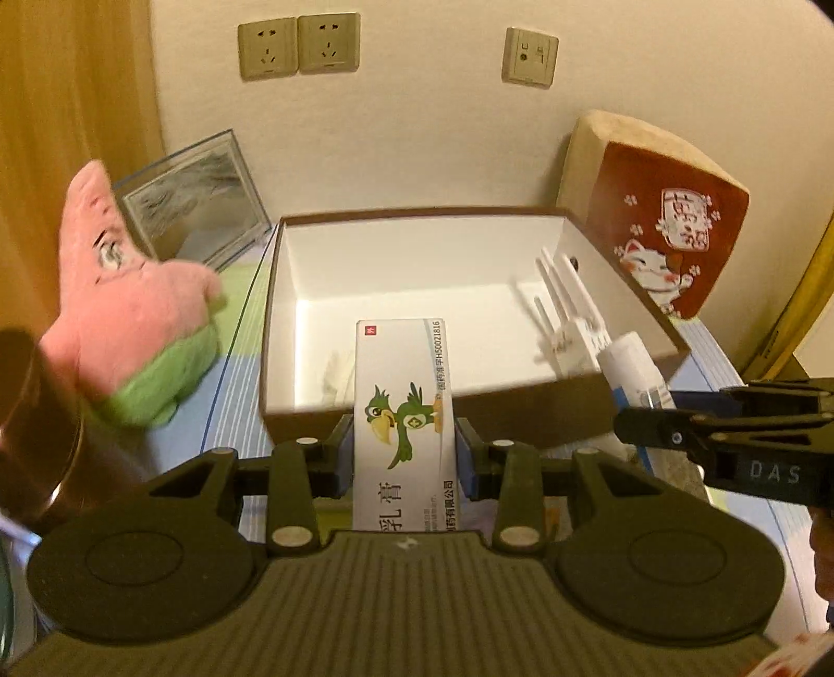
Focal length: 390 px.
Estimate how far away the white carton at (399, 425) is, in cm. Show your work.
True size ~ 3.6 cm
Opposite edges: (354, 425), (453, 425)
Size in pixels = 453 - 354 = 99 px
Depth = focal length * true size / size in pixels = 390 * 3.6 / 99 = 14.2 cm
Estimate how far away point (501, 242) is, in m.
0.45
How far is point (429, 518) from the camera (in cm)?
12.0
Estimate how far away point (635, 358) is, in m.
0.17
